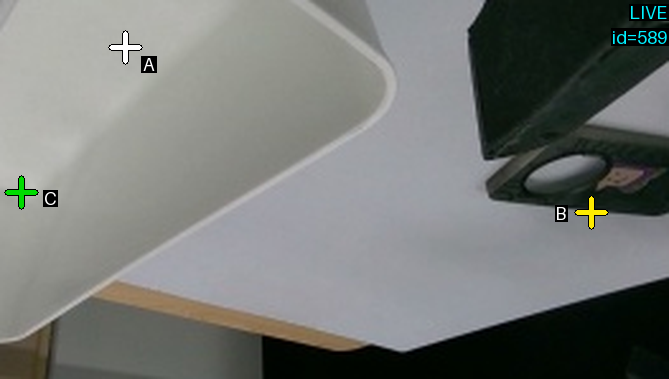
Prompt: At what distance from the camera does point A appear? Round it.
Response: 24 centimetres from the camera.

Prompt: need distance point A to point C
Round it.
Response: About 14 centimetres.

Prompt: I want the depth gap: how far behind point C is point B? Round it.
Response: Something like 15 centimetres.

